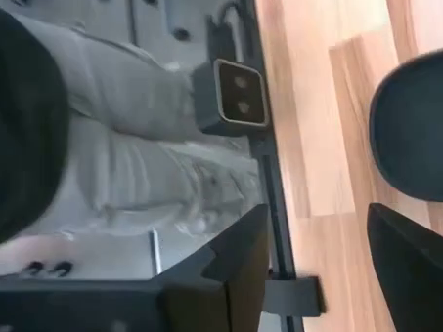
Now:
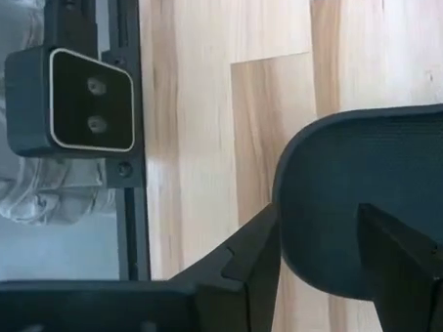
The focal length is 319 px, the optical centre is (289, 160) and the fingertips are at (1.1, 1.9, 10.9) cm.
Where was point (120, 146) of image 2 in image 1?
[258, 121]
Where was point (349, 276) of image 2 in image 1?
[441, 188]
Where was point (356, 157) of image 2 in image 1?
[433, 90]
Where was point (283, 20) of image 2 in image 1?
[364, 5]
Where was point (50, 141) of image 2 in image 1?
[220, 117]
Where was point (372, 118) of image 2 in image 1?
[442, 57]
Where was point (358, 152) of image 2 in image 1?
[435, 86]
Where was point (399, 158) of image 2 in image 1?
out of view
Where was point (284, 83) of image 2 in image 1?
[371, 53]
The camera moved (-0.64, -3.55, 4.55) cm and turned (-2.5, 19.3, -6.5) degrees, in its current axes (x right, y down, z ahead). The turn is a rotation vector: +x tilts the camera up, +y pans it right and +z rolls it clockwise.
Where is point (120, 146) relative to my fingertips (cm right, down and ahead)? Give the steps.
Same point in image 1: (258, 121)
Lens distortion: small
With the camera's turn undone = (258, 121) rotated by (2.5, -19.3, 6.5) degrees = (147, 92)
Shift in y = 92 - 146 = -54 px
Pixels from centre = 92 - 160 = -68 px
Depth = (focal length × move down - pixels from centre × move ahead) / shift = (319 × (-3.55) - (-68) × 4.55) / (-54) = (-1132.45 - (-309.4)) / (-54) = -823.05 / (-54) = 15.2 cm
Right of the camera = (x - centre x) × depth / focal length = (120 - 289) × 15.2 / 319 = -8.1 cm
Down from the camera = (y - centre y) × depth / focal length = (146 - 160) × 15.2 / 319 = -0.7 cm
Offset = (right, down, depth) - fingertips = (-8.1, -0.7, 15.2) - (1.1, 1.9, 10.9) = (-9.2, -2.6, 4.3) cm
Between the fingers? no
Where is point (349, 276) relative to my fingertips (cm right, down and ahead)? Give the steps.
Same point in image 1: (441, 188)
Lens distortion: small
With the camera's turn undone = (441, 188) rotated by (2.5, -19.3, 6.5) degrees = (321, 182)
Shift in y = 182 - 276 = -94 px
Pixels from centre = 182 - 160 = 22 px
Depth = (focal length × move down - pixels from centre × move ahead) / shift = (319 × (-3.55) - 22 × 4.55) / (-94) = (-1132.45 - 100.1) / (-94) = -1232.55 / (-94) = 13.1 cm
Right of the camera = (x - centre x) × depth / focal length = (349 - 289) × 13.1 / 319 = 2.5 cm
Down from the camera = (y - centre y) × depth / focal length = (276 - 160) × 13.1 / 319 = 4.8 cm
Offset = (right, down, depth) - fingertips = (2.5, 4.8, 13.1) - (1.1, 1.9, 10.9) = (1.4, 2.9, 2.2) cm
Between the fingers? no
